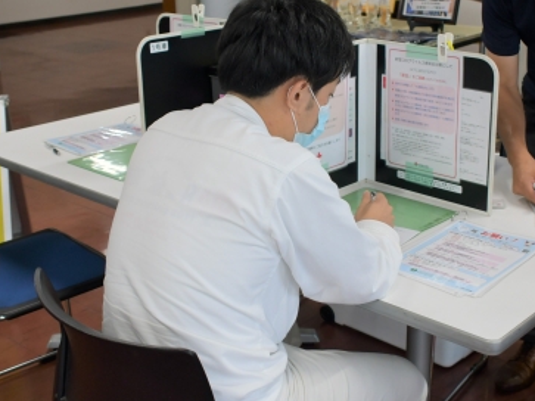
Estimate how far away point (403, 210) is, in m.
1.933
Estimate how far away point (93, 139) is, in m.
2.543
